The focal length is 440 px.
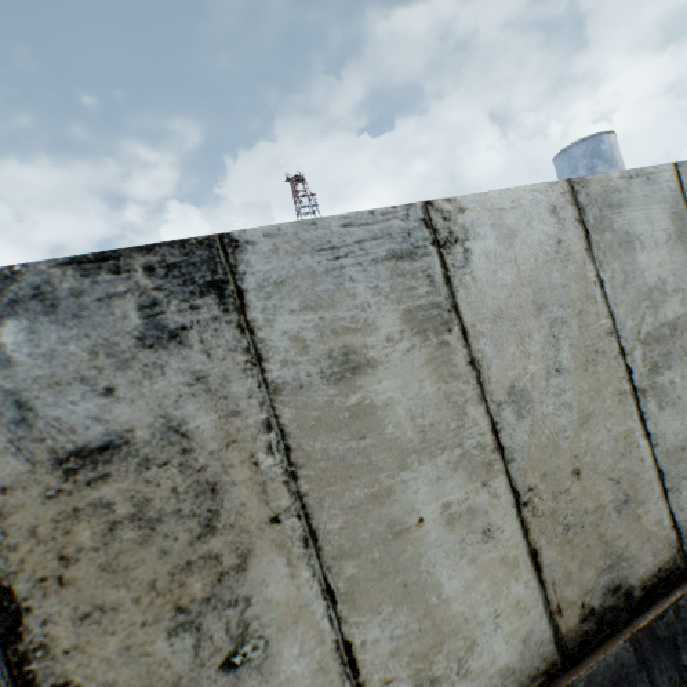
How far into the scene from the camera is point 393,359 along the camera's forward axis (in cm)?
245

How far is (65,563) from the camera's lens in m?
1.88

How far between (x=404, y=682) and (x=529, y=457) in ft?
4.60

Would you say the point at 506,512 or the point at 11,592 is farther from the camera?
the point at 506,512

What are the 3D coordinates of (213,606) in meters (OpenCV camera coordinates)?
(-0.58, 1.19, 2.01)

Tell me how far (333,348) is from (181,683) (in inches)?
64.6

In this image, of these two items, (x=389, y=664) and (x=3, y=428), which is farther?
(x=389, y=664)

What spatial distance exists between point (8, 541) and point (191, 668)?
921 mm

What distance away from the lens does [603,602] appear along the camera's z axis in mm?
2664

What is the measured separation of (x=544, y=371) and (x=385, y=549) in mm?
1482

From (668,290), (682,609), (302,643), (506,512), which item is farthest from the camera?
(668,290)

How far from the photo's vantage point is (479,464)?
2.52 meters

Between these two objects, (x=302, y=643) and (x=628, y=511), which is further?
(x=628, y=511)

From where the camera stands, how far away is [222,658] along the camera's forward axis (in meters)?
1.99

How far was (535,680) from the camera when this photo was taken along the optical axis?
2444mm

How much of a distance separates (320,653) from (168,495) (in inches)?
41.9

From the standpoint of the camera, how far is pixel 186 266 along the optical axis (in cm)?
218

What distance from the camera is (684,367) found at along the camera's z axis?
317 centimetres

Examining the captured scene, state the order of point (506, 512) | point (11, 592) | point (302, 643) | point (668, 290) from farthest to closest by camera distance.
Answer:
1. point (668, 290)
2. point (506, 512)
3. point (302, 643)
4. point (11, 592)

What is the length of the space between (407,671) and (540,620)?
0.89 meters

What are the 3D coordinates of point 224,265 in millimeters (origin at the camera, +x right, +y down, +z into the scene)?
(-578, -379, 2236)

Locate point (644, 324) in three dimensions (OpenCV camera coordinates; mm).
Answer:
(2230, -136, 3097)

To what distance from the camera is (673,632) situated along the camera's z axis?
276 centimetres
